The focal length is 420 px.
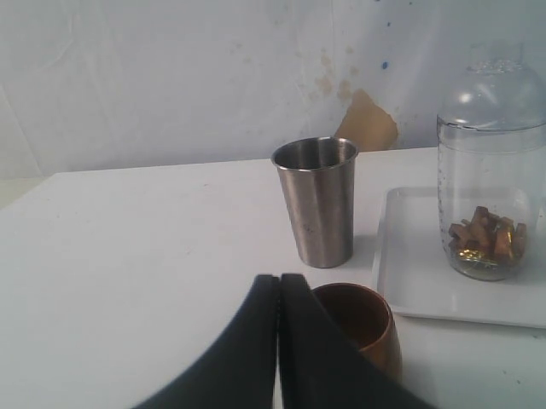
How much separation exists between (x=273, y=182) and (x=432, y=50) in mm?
335

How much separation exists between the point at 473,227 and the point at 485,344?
0.095 metres

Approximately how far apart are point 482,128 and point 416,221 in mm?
187

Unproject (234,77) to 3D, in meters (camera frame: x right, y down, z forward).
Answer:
(-0.066, -0.192, 0.740)

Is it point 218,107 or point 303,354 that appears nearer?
point 303,354

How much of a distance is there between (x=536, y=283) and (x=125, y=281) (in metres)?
0.400

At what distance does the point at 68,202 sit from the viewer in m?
0.677

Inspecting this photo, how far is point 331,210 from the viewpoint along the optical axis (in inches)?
15.32

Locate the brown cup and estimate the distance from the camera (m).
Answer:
(363,327), 0.293 m

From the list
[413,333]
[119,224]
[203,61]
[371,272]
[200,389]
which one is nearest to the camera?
[200,389]

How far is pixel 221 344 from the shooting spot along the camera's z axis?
7.9 centimetres

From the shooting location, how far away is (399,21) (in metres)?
0.667

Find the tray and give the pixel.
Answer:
[408, 272]

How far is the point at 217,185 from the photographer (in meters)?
0.664

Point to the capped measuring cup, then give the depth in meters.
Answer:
(488, 195), 0.344 meters

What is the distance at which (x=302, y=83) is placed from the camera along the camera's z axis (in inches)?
28.79

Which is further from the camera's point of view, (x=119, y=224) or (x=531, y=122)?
(x=119, y=224)

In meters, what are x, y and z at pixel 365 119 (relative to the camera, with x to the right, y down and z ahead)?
(0.167, -0.118, 0.748)

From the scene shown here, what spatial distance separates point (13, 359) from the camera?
1.230 ft

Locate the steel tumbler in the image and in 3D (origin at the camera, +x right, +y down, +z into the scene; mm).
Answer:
(317, 205), at (42, 18, 385)

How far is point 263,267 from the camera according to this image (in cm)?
44.9
